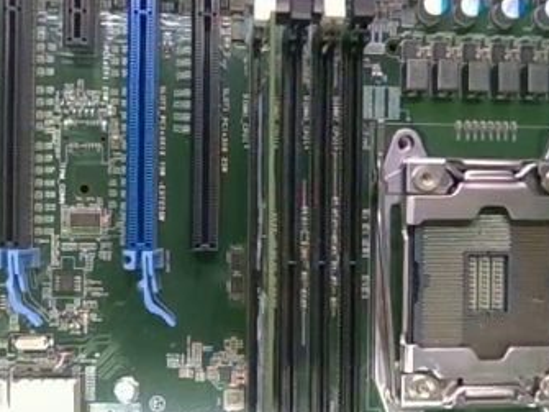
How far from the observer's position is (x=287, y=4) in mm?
216

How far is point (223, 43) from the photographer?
0.22 meters

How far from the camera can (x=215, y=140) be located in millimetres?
217

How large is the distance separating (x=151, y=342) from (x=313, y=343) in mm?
54

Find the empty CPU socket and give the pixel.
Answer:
(485,271)

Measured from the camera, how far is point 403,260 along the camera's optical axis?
219 millimetres

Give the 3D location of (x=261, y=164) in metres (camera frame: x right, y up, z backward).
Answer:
(-0.005, 0.014, -0.218)

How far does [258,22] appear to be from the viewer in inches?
8.08

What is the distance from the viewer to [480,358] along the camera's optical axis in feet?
0.72

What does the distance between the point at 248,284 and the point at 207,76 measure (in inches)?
2.79

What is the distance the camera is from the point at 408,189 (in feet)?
0.71

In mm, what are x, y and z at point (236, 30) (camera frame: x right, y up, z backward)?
(-13, 59, -220)

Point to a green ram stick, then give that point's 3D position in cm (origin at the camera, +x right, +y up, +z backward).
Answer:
(259, 219), at (-0.5, -0.5, -21.7)

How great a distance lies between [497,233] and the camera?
0.22 metres

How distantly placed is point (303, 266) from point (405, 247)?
3.5cm

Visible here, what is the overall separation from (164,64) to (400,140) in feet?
0.28
